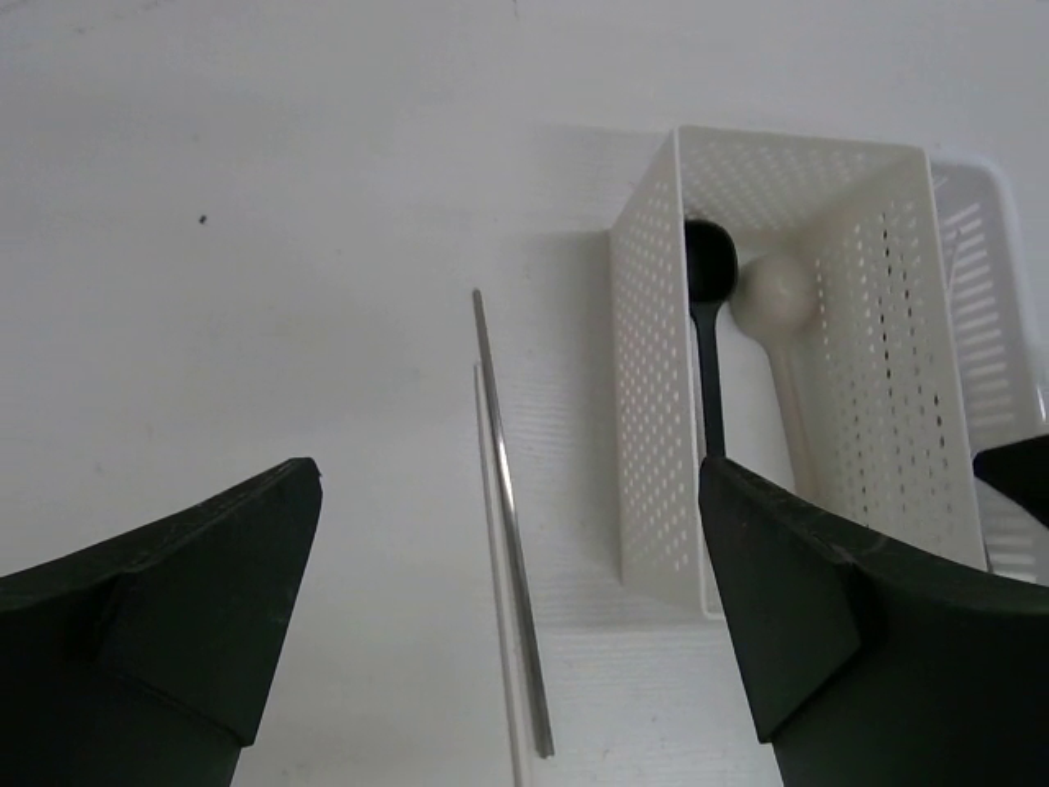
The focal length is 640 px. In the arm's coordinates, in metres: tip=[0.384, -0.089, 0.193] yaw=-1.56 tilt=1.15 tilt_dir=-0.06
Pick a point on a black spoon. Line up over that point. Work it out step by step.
Black spoon: at (712, 261)
Going straight down, the gripper lands at: (463, 522)
Offset right in the picture ≈ 0.123 m
Offset up in the picture ≈ 0.133 m
Picture right, in the arm's axes = (cos(yaw), sin(yaw)) = (cos(-1.56), sin(-1.56)) = (0.011, -1.000)
Picture up, in the arm's axes = (-sin(yaw), cos(yaw)) = (1.000, 0.011)
Move = offset right × picture right + offset up × picture up = 0.123 × (0.011, -1.000) + 0.133 × (1.000, 0.011) = (0.134, -0.122) m
Goal = tip + move = (0.384, -0.089) + (0.134, -0.122) = (0.518, -0.211) m
Length of the move = √(0.134² + (-0.122)²) = 0.181 m
Lined up before the move (within 0.02 m)? 0.181 ≥ 0.02, so no
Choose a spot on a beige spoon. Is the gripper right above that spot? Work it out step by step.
Beige spoon: at (774, 302)
Going straight down, the gripper lands at: (463, 522)
Offset right in the picture ≈ 0.160 m
Offset up in the picture ≈ 0.115 m
Picture right, in the arm's axes = (cos(yaw), sin(yaw)) = (cos(-1.56), sin(-1.56)) = (0.011, -1.000)
Picture up, in the arm's axes = (-sin(yaw), cos(yaw)) = (1.000, 0.011)
Move = offset right × picture right + offset up × picture up = 0.160 × (0.011, -1.000) + 0.115 × (1.000, 0.011) = (0.117, -0.159) m
Goal = tip + move = (0.384, -0.089) + (0.117, -0.159) = (0.501, -0.248) m
Length of the move = √(0.117² + (-0.159)²) = 0.197 m
Lined up (within 0.02 m)? 0.197 ≥ 0.02, so no
